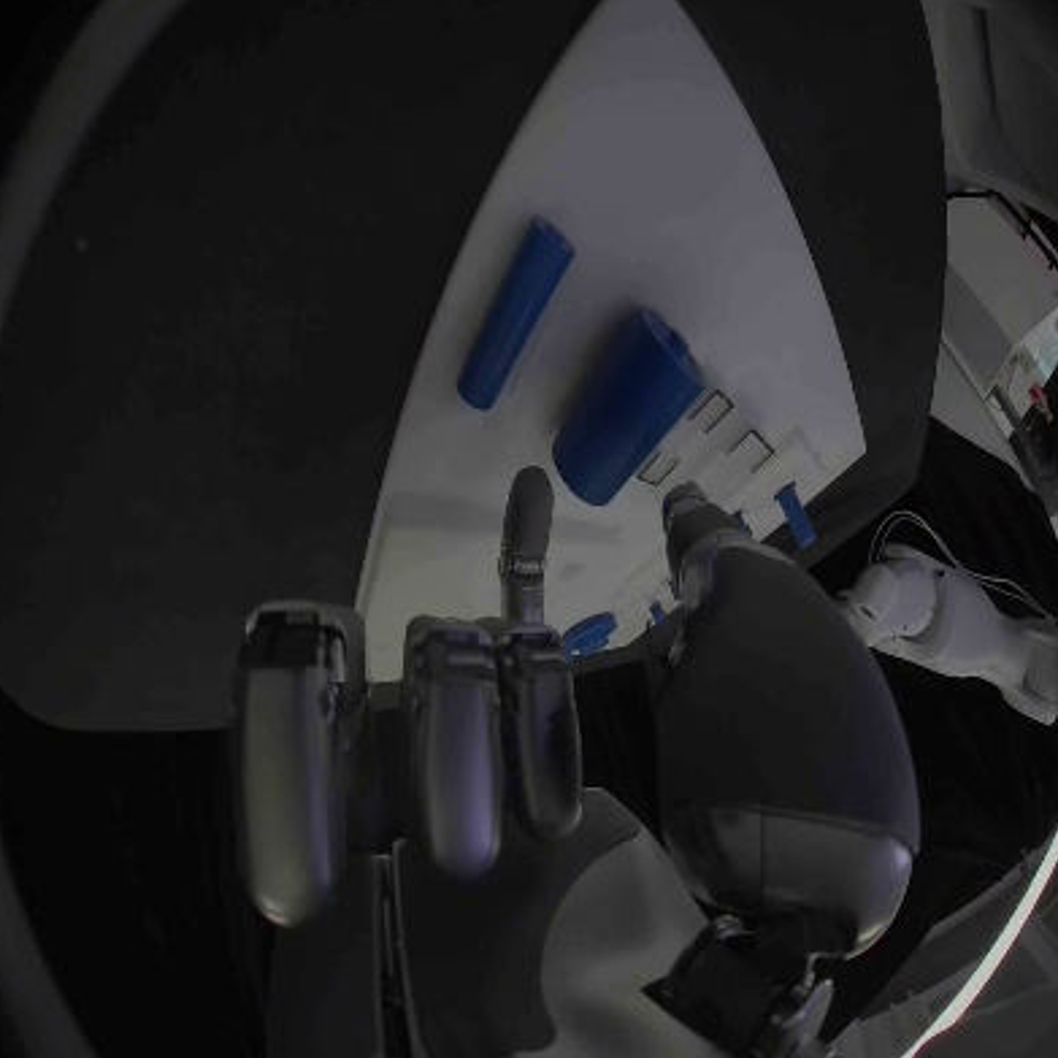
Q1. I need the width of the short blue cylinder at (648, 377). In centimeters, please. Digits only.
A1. 3.0

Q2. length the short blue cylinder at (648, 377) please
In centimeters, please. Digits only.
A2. 6.1

